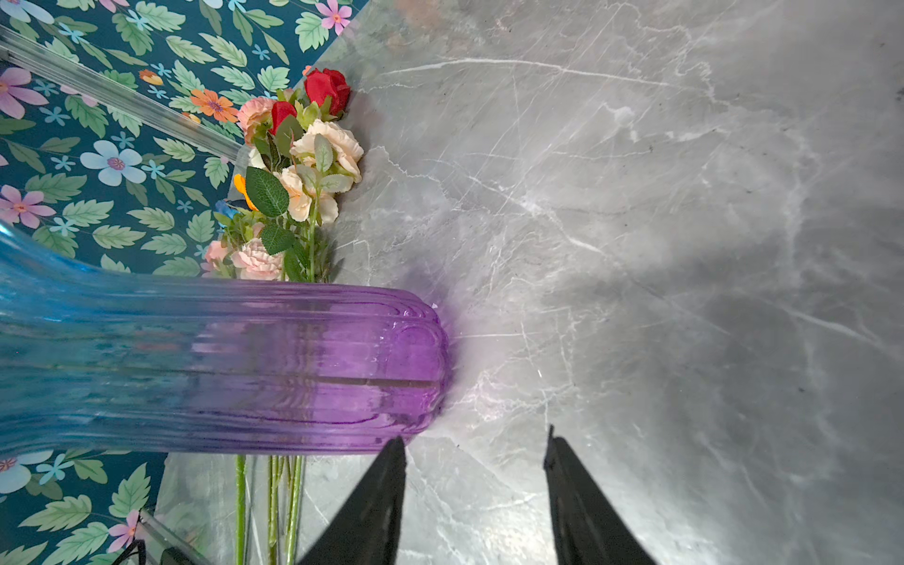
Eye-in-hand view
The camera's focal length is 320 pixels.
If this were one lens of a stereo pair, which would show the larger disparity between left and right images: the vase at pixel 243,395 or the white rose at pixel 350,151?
the vase
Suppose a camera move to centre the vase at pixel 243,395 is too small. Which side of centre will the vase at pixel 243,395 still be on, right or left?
left
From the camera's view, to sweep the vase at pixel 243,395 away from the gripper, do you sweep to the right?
no
